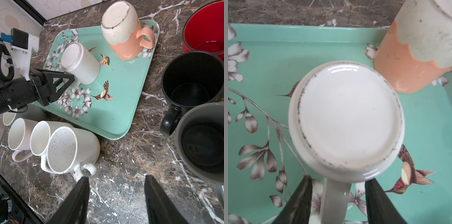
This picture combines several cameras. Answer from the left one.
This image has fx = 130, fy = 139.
<question>How far is the grey mug at (x=223, y=143) in front of your fingers, counting only the gripper's forward direction (centimeters)?</question>
<answer>10.2 centimetres</answer>
<question>What lateral offset do the fingertips have to make up to be aligned with the grey mug at (x=223, y=143) (centimeters)?</question>
<answer>18.2 centimetres right</answer>
